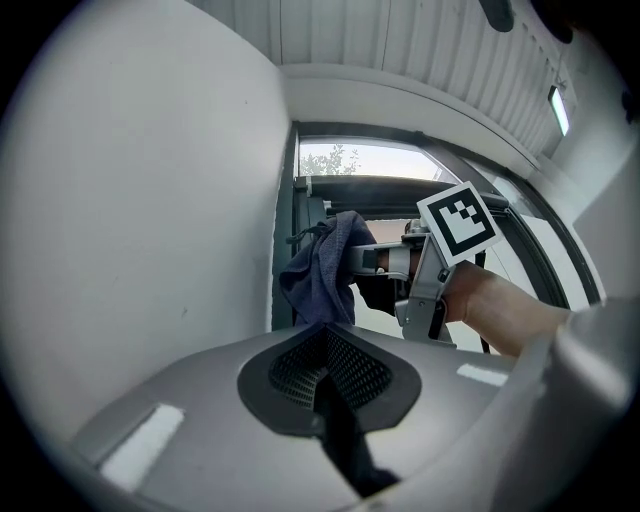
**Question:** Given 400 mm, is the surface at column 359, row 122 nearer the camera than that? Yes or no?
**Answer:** No.

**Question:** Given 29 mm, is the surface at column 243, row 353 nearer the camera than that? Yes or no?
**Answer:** No.

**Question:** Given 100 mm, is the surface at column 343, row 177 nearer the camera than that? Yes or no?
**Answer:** No.

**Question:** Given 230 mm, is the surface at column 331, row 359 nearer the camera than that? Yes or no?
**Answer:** Yes.

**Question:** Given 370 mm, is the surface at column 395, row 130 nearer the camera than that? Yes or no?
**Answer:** No.

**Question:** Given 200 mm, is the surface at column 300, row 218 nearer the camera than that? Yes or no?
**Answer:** No.

